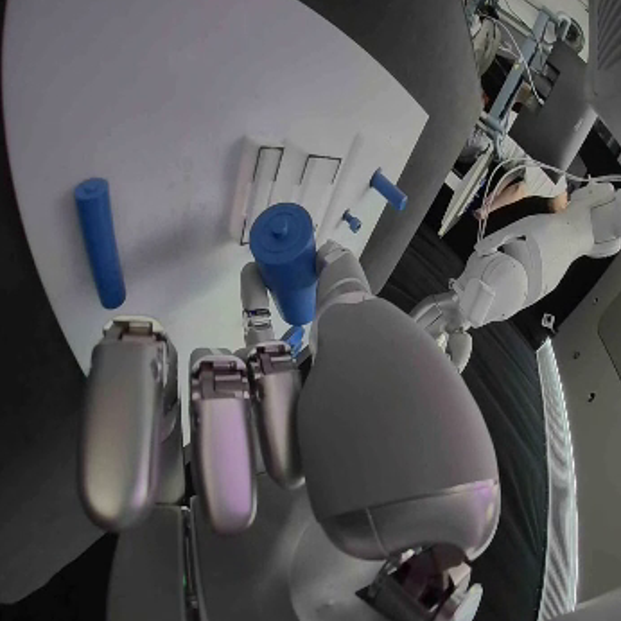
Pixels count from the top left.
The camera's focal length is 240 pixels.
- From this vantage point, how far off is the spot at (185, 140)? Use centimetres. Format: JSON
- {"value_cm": 9.7}
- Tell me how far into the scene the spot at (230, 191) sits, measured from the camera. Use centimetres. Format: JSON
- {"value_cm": 13.7}
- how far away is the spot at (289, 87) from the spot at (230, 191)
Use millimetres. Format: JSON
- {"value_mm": 62}
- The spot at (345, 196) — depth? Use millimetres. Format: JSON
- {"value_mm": 234}
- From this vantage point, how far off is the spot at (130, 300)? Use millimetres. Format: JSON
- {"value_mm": 119}
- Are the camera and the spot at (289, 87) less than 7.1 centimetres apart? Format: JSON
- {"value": false}
